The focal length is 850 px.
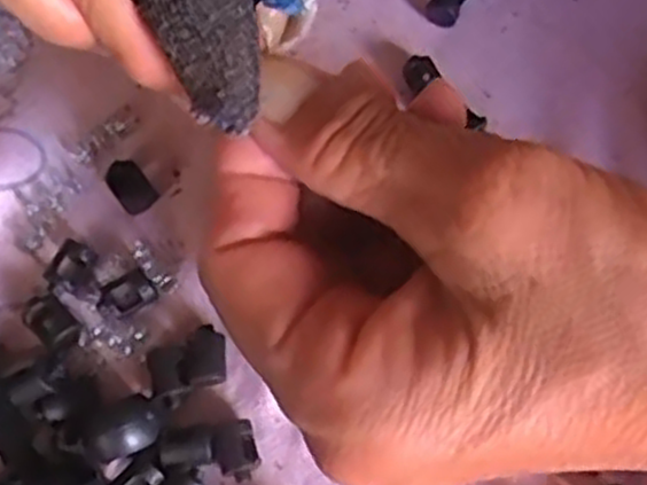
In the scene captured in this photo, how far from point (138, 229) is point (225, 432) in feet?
0.209

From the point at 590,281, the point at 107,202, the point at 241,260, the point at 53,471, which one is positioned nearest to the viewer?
the point at 590,281

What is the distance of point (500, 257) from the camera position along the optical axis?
143 mm

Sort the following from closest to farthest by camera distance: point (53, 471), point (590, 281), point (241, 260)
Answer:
point (590, 281) → point (241, 260) → point (53, 471)

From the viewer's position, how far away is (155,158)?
24.6 cm

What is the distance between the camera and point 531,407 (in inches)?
5.69

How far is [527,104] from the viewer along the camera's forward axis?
0.806ft

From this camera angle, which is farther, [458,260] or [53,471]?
[53,471]

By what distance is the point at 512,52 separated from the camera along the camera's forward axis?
25.2cm

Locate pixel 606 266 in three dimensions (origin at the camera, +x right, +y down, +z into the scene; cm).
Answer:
(4.7, 0.4, 13.8)

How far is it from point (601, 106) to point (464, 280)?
0.118m

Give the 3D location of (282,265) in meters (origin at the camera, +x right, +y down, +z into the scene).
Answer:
(-0.008, 0.004, 0.167)

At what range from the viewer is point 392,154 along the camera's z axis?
15.6 cm

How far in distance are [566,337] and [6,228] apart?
0.162 metres

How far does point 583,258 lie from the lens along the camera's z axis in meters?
0.139

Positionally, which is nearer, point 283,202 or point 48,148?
point 283,202

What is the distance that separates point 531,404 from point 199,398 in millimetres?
103

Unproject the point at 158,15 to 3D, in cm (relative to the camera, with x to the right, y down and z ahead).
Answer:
(-3.1, -4.2, 16.1)

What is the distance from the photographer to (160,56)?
0.570ft

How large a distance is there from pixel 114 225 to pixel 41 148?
3.0 centimetres

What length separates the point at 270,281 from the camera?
6.50 inches

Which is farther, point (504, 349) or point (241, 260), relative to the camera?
point (241, 260)
